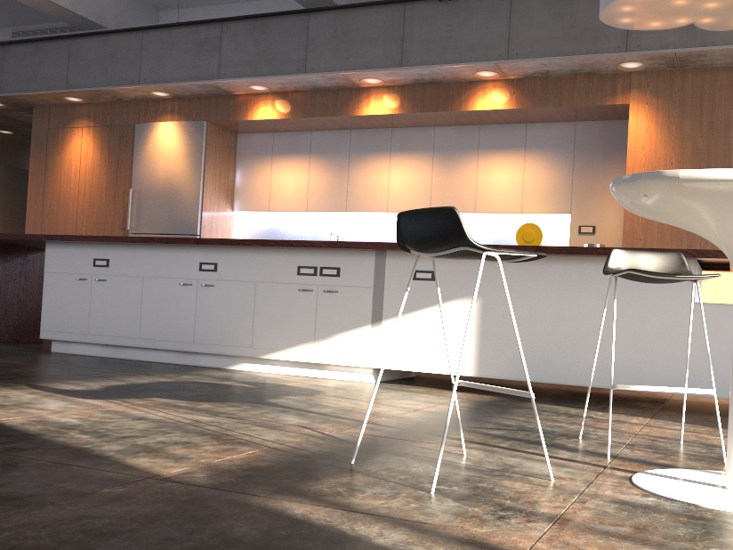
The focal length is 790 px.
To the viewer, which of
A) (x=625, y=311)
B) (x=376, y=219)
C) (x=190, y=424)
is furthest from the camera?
(x=376, y=219)

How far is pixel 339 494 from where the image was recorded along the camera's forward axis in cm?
213

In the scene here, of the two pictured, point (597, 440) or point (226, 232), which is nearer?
point (597, 440)

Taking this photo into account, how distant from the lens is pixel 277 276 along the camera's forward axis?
18.9ft

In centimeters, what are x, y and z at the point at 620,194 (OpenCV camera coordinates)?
(78, -25, 238)

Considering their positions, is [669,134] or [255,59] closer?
[669,134]

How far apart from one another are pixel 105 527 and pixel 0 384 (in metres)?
2.89

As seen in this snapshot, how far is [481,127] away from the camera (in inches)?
313

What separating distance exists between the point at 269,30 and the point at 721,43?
4.18 m

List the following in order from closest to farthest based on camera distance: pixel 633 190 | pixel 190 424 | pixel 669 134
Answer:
pixel 633 190 → pixel 190 424 → pixel 669 134

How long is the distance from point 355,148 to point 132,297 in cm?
322

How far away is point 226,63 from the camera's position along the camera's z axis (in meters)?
8.08

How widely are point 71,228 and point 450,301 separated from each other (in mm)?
5912

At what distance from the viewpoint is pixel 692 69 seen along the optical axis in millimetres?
6589

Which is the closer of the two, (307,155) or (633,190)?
(633,190)

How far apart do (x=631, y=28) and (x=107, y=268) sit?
4418mm

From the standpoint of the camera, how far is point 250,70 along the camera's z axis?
795 cm

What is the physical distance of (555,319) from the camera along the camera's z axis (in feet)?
16.0

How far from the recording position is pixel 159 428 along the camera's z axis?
122 inches

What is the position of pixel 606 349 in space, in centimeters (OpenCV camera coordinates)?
(147, 45, 473)

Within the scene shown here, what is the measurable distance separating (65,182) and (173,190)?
1624mm

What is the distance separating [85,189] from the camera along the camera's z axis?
9430mm

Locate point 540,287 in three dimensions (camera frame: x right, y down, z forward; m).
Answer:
(1.10, 0.08, 4.92)
